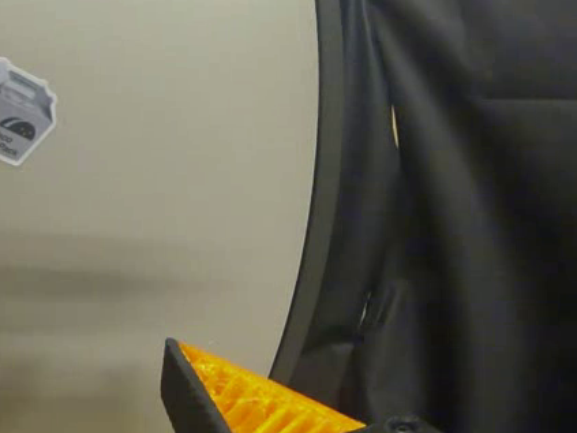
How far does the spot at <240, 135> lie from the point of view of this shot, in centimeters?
around 20.1 centimeters
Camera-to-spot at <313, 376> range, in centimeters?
around 98.1 centimeters
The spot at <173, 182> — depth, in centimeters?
around 18.7 centimeters
